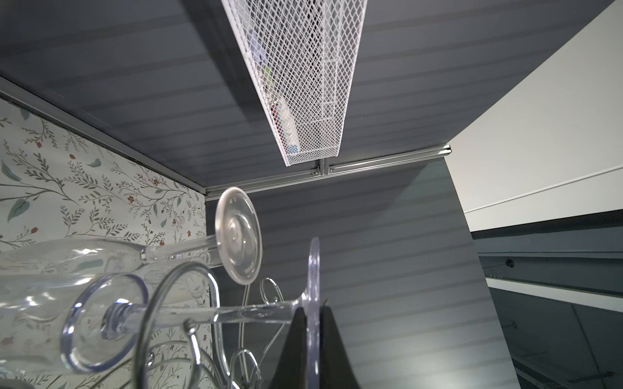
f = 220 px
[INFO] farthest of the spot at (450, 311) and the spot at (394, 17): spot at (450, 311)
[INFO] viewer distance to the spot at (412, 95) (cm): 51.2
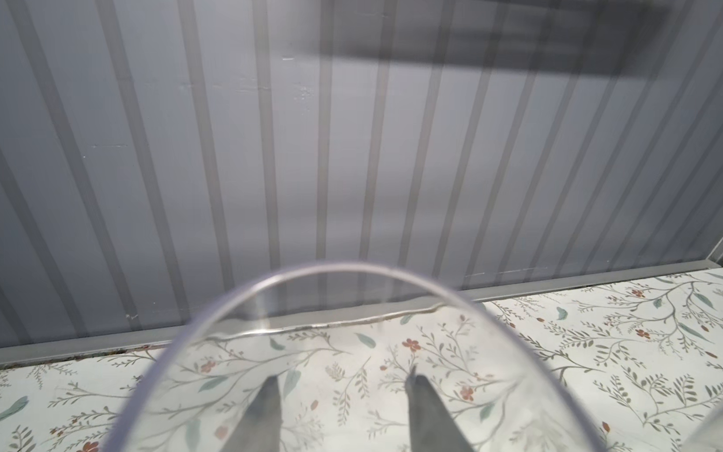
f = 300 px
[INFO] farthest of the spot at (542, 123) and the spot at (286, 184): spot at (542, 123)
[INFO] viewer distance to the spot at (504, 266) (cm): 47.5
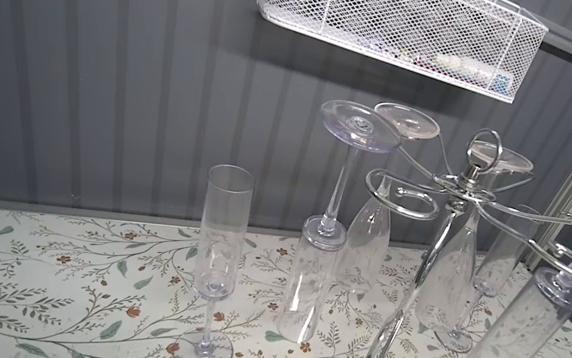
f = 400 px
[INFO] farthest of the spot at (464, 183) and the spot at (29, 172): spot at (29, 172)
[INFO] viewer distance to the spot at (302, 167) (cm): 74.2
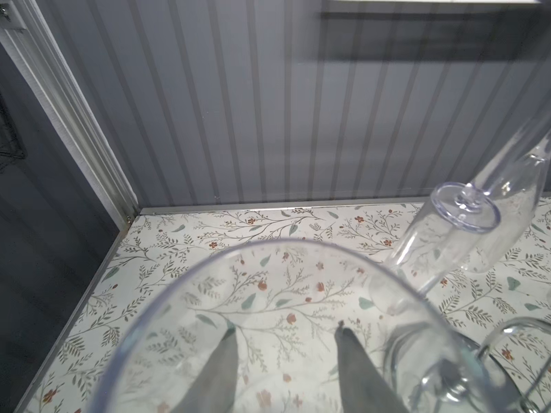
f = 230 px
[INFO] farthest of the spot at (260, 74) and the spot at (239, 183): spot at (239, 183)
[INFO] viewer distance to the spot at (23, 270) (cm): 35.4
